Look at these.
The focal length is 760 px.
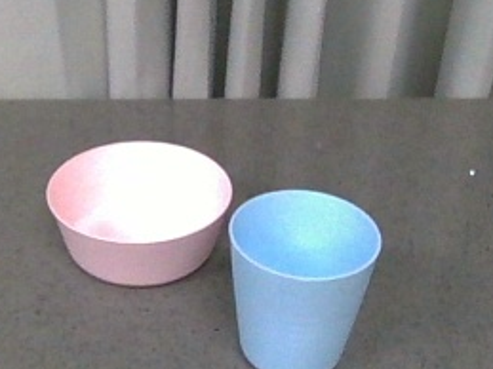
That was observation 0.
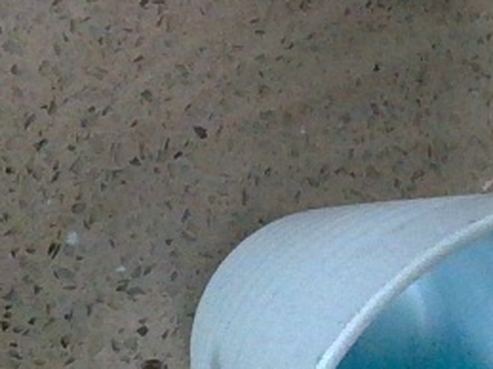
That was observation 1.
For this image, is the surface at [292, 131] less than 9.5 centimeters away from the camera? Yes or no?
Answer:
No.
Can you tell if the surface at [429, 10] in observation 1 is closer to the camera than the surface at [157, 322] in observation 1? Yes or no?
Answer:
No.
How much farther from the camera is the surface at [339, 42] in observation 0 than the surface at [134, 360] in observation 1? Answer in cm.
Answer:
57.2
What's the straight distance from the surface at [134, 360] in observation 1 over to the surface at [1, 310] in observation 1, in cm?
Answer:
2.9
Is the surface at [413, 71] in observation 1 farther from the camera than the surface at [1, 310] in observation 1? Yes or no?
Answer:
Yes.
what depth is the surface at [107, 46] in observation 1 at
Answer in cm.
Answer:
15.4
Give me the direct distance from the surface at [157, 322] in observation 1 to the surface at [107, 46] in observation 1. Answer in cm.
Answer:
5.7
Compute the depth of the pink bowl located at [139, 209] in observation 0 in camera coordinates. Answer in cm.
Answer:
54.0
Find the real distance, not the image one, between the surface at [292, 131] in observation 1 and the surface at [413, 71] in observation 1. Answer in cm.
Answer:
3.6
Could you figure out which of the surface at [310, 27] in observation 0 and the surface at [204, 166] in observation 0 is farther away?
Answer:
surface at [310, 27] in observation 0
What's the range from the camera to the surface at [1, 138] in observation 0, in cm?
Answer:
63.6
